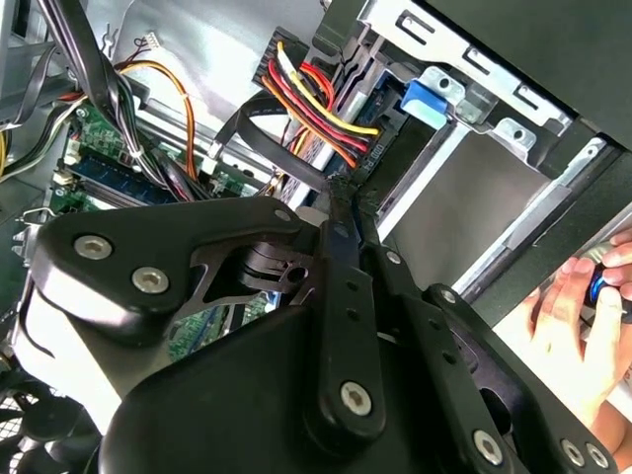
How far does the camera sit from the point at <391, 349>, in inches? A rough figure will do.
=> Around 4 inches.
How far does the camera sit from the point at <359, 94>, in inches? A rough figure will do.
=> Around 6 inches.
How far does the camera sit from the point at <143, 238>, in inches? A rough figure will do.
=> Around 3 inches.
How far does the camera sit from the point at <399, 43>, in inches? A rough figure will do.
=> Around 5 inches.
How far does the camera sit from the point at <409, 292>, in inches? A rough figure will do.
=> Around 4 inches.
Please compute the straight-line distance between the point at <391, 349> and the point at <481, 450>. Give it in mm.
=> Around 29 millimetres.
